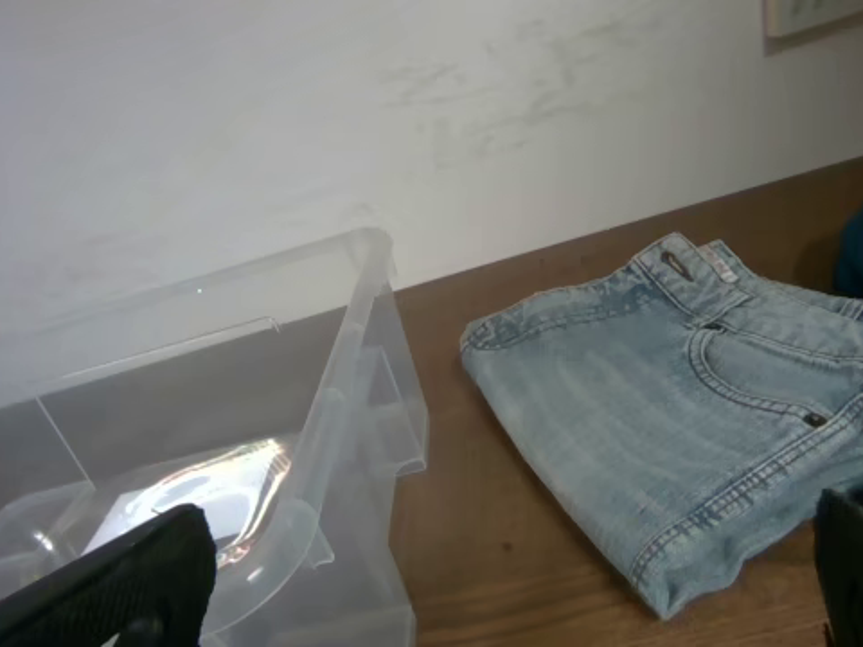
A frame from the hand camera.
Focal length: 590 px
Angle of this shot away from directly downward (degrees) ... 63 degrees
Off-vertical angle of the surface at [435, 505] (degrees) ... 90 degrees
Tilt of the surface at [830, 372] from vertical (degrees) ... 81 degrees
